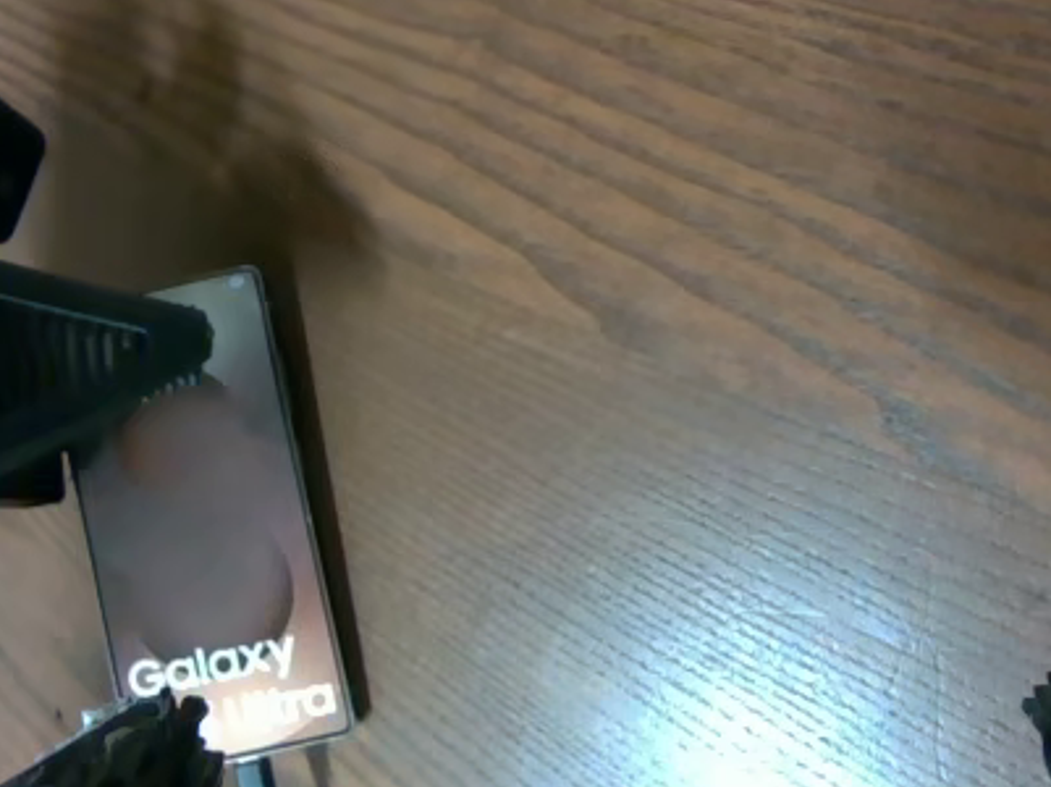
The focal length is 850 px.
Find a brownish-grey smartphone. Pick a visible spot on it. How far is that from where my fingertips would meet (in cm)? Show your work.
Where the fingertips would meet: at (590, 746), depth ≈ 9.5 cm
Brownish-grey smartphone: at (190, 481), depth ≈ 28.5 cm
Ahead = object depth - fingertip depth = 28.5 - 9.5 = 19.0 cm
Right of the fingertips ≈ -13.5 cm
Down from the fingertips ≈ -1.9 cm
Distance = √(ahead² + right² + down²) = √(19.0² + (-13.5)² + (-1.9)²) = 23.4 cm
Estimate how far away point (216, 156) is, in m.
0.312
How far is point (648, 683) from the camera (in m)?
0.236
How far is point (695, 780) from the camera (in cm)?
23.0
